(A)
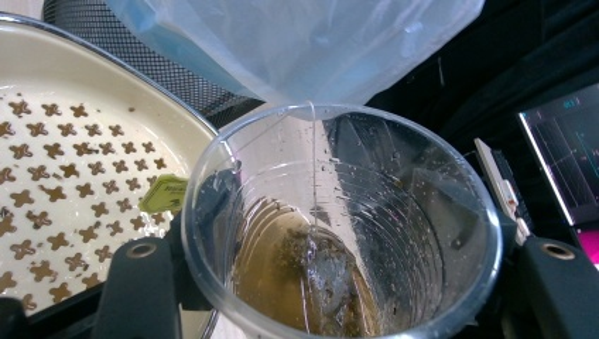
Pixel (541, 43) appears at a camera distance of 156 cm.
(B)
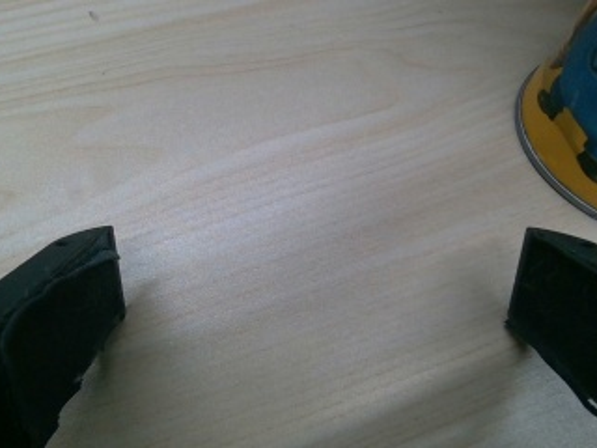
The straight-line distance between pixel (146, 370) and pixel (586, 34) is 13 cm.
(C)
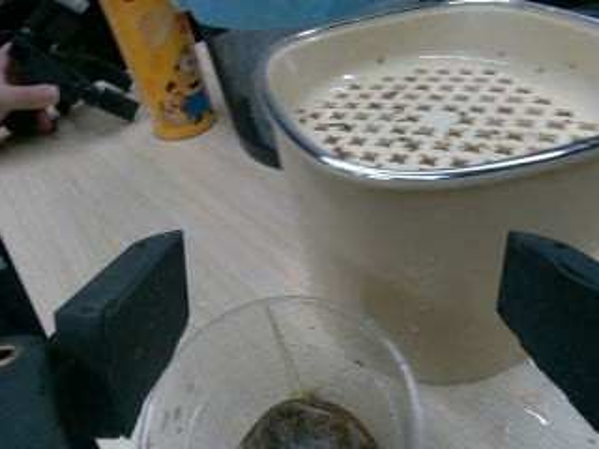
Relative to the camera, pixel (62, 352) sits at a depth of 6 cm.
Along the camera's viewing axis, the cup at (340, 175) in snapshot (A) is 15 cm out.
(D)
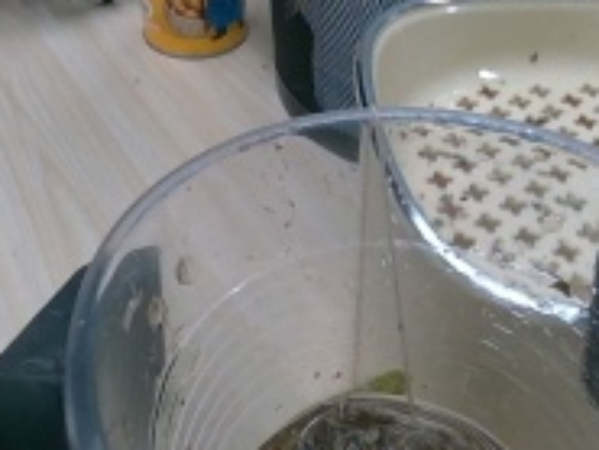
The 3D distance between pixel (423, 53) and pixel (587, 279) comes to 14 cm.
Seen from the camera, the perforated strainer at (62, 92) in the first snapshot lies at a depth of 15 cm.
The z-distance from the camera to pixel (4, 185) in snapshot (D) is 35 cm.
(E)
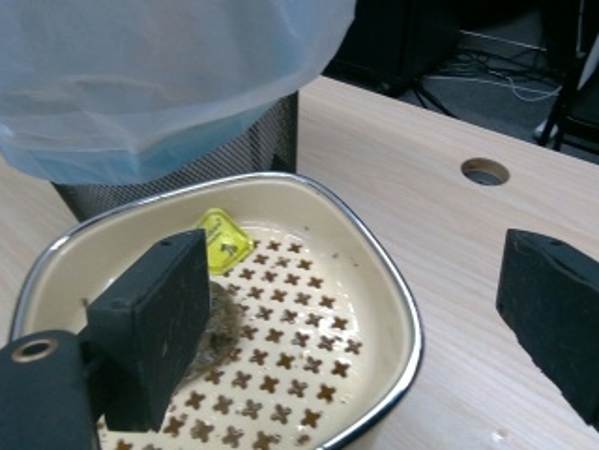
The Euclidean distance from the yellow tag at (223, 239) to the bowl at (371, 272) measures 8 cm.
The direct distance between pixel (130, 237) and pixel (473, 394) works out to 22 cm.
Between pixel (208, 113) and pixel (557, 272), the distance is 17 cm.
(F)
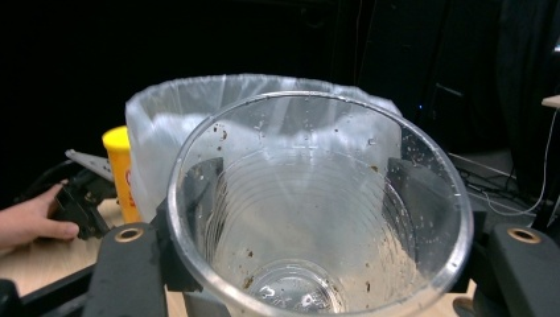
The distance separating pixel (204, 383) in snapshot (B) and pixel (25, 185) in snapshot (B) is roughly 7 cm.
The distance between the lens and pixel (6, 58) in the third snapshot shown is 40 cm.
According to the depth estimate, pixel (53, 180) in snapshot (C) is 38 cm from the camera.
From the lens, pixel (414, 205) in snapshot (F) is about 10 cm away.
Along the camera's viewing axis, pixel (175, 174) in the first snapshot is 18 cm out.
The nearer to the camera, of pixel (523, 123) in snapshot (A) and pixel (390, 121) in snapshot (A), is pixel (390, 121) in snapshot (A).
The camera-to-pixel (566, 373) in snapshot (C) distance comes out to 8 cm.
